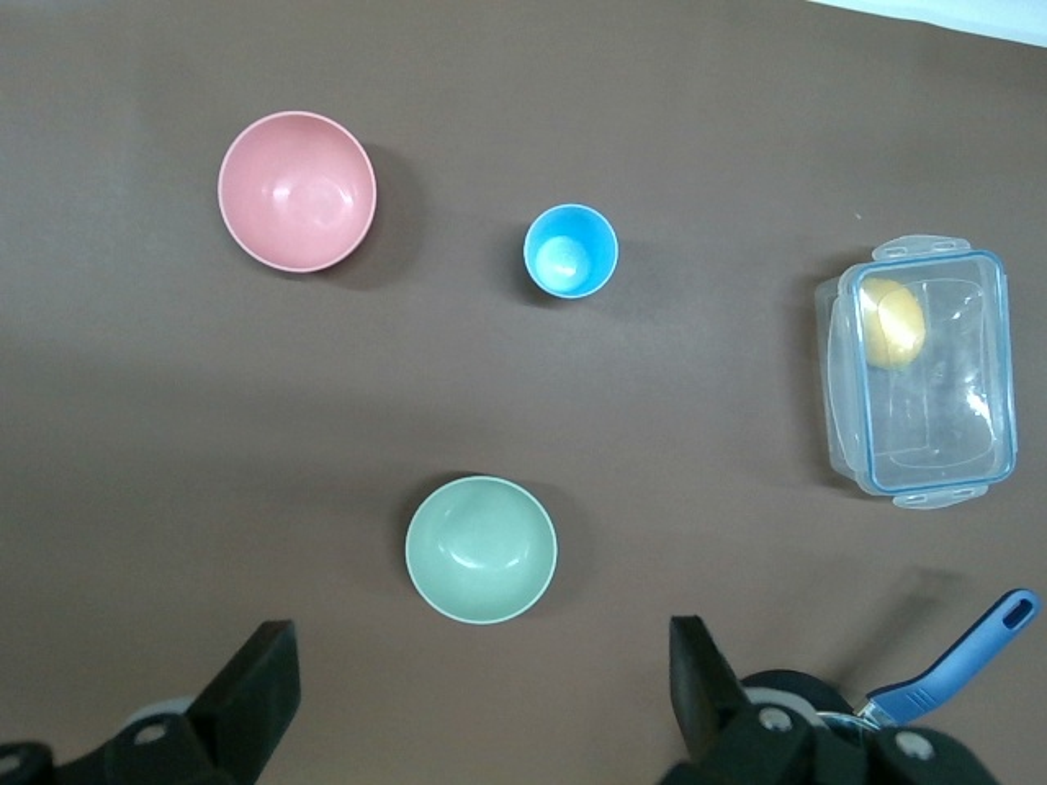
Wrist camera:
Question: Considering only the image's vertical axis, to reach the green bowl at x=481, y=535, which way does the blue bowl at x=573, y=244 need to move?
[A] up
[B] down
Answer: B

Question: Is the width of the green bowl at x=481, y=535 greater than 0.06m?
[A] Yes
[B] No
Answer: A

